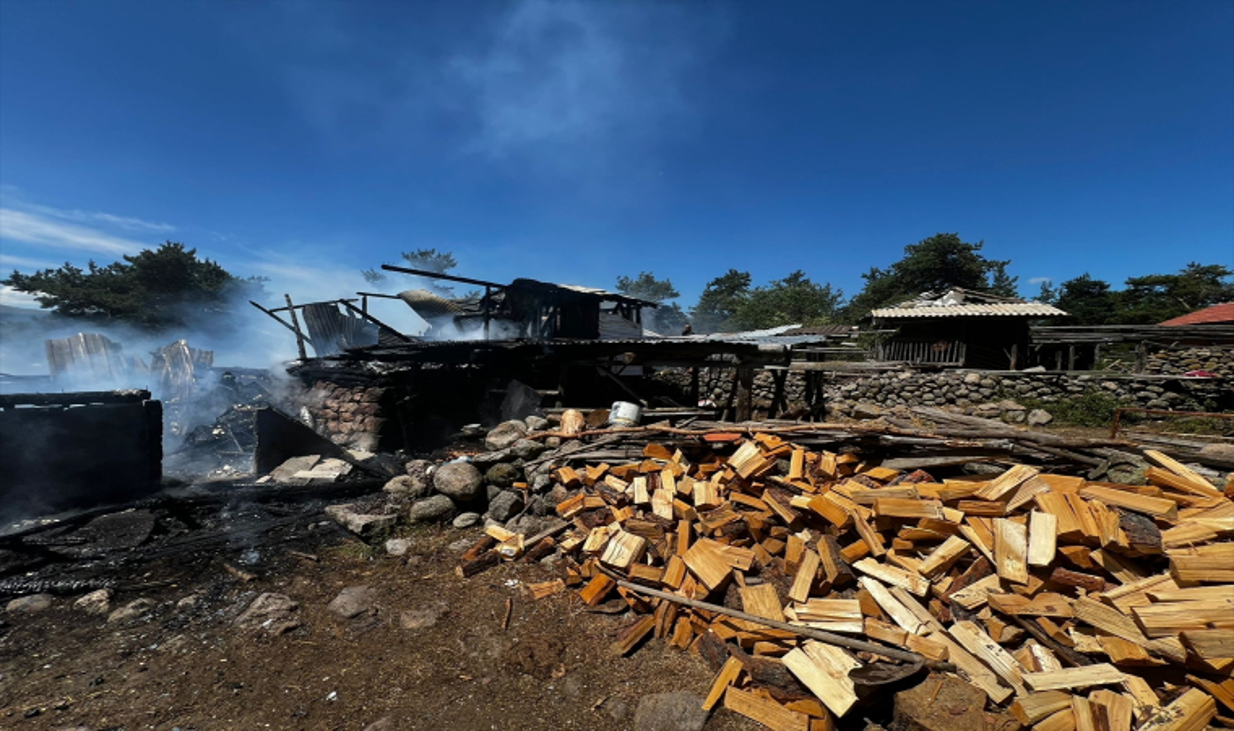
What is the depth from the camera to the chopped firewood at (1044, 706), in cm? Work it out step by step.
Edges: (1016, 718), (1069, 694)
True size across the view: about 34.0 cm
Size in the image = sqrt((1069 - 1016)^2 + (718 - 694)^2) = 58 px
Focal length: about 460 px
Depth = focal length * true size / size in the image = 460 * 34.0 / 58 = 269.7 cm
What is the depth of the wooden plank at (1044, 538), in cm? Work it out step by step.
Edges: (1043, 511), (1041, 567)
True size across the view: about 39.1 cm
Size in the image = sqrt((1043 - 1041)^2 + (567 - 511)^2) = 56 px
Depth = focal length * true size / size in the image = 460 * 39.1 / 56 = 321.2 cm
